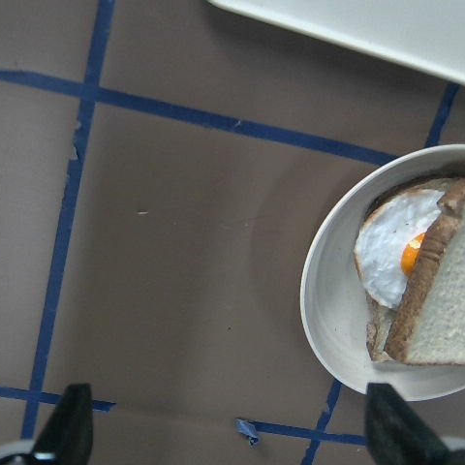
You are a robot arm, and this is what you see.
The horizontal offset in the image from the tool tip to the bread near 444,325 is 16.4 cm to the right.
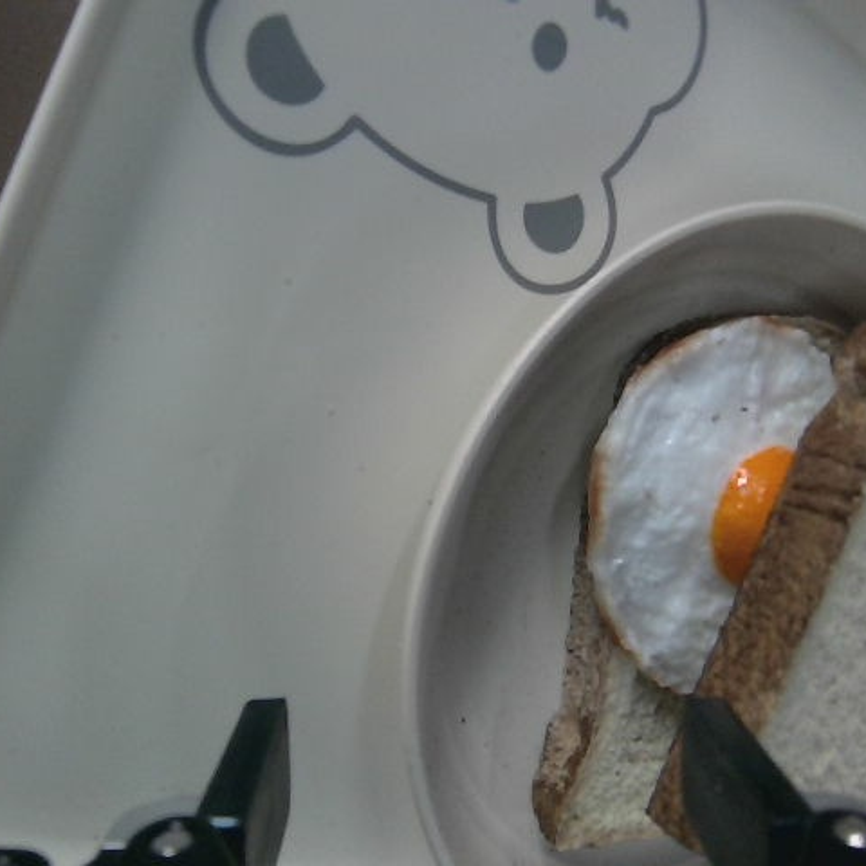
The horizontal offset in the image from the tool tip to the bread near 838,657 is 9.7 cm to the right.
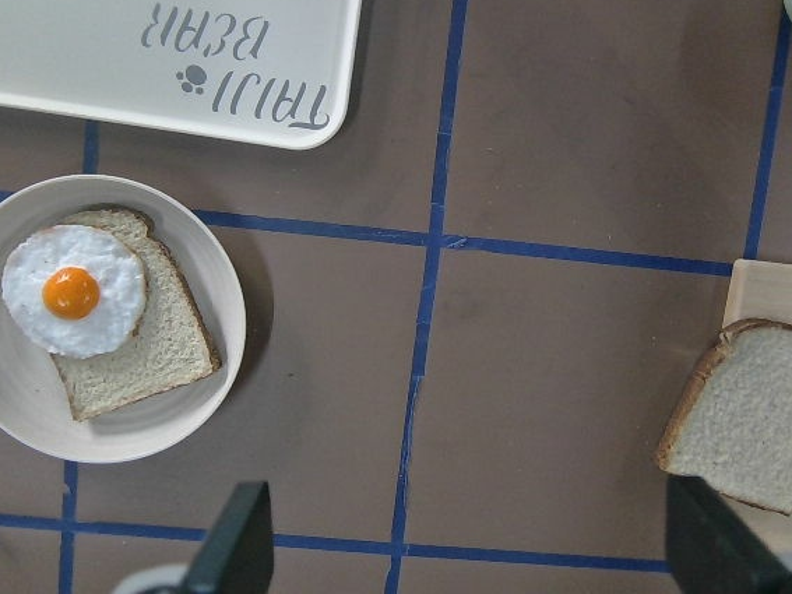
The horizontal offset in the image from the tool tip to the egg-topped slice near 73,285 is 24.1 cm to the left.
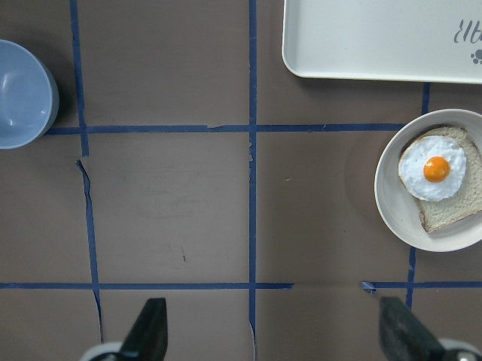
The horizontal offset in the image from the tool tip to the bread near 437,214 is 26.4 cm to the right.
